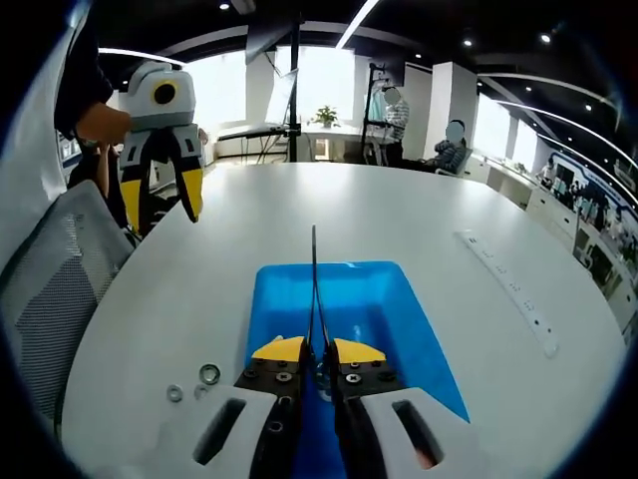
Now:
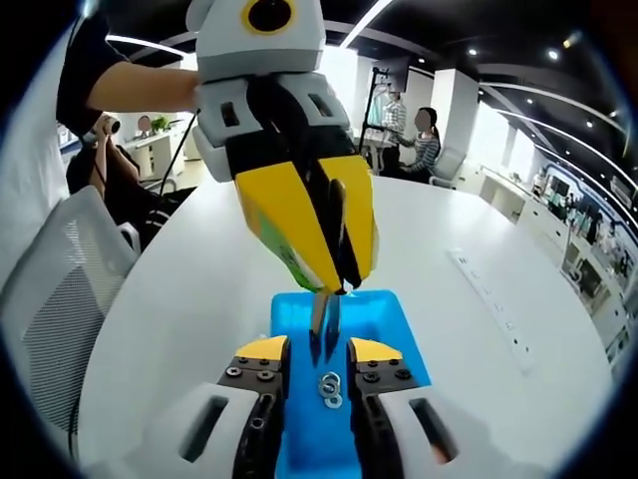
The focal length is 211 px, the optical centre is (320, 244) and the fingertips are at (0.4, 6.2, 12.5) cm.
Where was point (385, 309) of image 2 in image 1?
[389, 283]
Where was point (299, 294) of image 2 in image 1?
[291, 267]
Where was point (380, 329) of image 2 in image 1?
[385, 306]
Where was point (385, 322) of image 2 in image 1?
[390, 298]
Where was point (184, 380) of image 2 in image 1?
[174, 368]
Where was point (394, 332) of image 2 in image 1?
[401, 309]
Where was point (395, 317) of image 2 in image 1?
[401, 292]
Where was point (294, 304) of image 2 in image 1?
[285, 279]
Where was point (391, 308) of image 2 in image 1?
[396, 282]
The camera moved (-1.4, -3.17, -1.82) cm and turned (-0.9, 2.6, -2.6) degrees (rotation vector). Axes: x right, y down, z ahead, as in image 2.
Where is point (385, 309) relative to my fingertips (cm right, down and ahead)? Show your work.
Match in image 1: (389, 283)
Lens distortion: too large to triangulate
Depth by eye ≈ 20.6 cm
Right of the camera ≈ 6.8 cm
Down from the camera ≈ 6.9 cm
From the fingertips = (right, down, depth) - fingertips = (6.8, 6.9, 20.6) - (0.4, 6.2, 12.5) = (6.4, 0.7, 8.1) cm
Between the fingers? no
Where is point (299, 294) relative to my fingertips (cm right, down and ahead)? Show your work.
Match in image 1: (291, 267)
Lens distortion: small
Corrected for the turn = (291, 267) rotated by (0.9, -2.6, 2.6) degrees = (280, 262)
Shift in y = 262 - 294 = -32 px
Pixels from centre = 262 - 244 = 18 px
Depth = (focal length * move down - pixels from centre * move ahead) / shift = (211 * (-3.17) - 18 * (-1.82)) / (-32) = (-668.87 - (-32.76)) / (-32) = -636.11 / (-32) = 19.9 cm
Right of the camera ≈ -2.0 cm
Down from the camera ≈ 4.9 cm
From the fingertips = (right, down, depth) - fingertips = (-2.0, 4.9, 19.9) - (0.4, 6.2, 12.5) = (-2.4, -1.3, 7.4) cm
Between the fingers? no
